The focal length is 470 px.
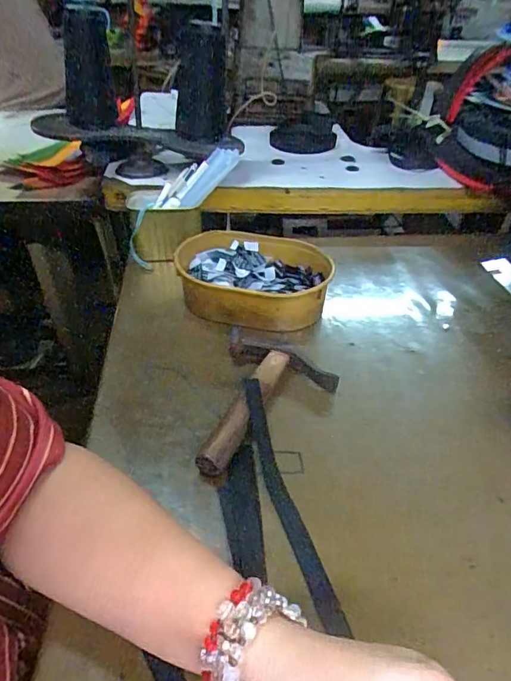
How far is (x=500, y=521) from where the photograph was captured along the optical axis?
373 millimetres

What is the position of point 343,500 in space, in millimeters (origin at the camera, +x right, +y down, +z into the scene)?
(74, 135, 393)

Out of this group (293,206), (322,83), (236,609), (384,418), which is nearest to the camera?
(236,609)

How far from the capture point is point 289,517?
0.382 meters

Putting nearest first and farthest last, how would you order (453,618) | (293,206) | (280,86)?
(453,618) → (293,206) → (280,86)

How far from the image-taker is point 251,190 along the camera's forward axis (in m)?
0.716

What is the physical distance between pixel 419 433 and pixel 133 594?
11.43 inches

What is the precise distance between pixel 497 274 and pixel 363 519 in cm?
34.6

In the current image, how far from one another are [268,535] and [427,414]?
198 millimetres

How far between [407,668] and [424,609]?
136 millimetres

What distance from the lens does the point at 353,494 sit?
398 millimetres

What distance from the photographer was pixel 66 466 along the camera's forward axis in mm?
325

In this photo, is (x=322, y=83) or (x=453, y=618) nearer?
(x=453, y=618)

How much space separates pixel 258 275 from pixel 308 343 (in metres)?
0.109

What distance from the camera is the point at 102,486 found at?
31.7cm

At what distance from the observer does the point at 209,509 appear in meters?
0.383

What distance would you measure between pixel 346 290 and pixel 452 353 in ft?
0.529

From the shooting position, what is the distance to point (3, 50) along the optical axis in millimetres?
924

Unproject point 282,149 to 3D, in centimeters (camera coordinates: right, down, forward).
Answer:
(4.7, -34.3, 83.8)

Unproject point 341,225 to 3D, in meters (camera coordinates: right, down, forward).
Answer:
(0.141, -0.188, 0.765)

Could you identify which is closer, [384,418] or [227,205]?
[384,418]

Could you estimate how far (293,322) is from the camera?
1.772 feet

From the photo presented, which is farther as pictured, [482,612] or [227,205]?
[227,205]
